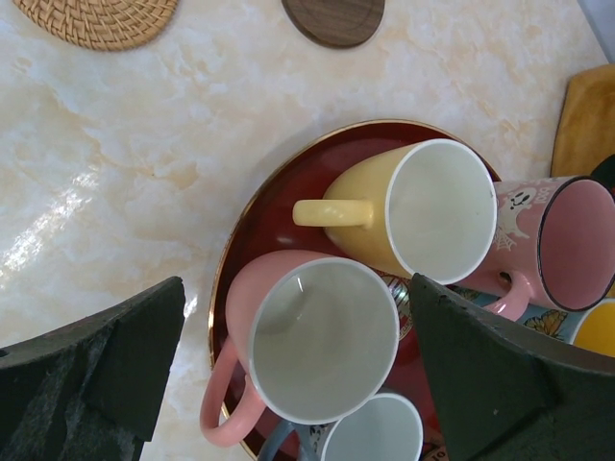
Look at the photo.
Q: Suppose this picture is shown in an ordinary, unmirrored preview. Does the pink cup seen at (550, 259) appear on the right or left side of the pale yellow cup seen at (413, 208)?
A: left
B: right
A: B
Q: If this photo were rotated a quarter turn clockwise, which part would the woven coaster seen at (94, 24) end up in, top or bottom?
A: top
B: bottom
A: A
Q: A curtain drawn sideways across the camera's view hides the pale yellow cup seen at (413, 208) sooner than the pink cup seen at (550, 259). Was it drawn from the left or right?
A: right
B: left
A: B
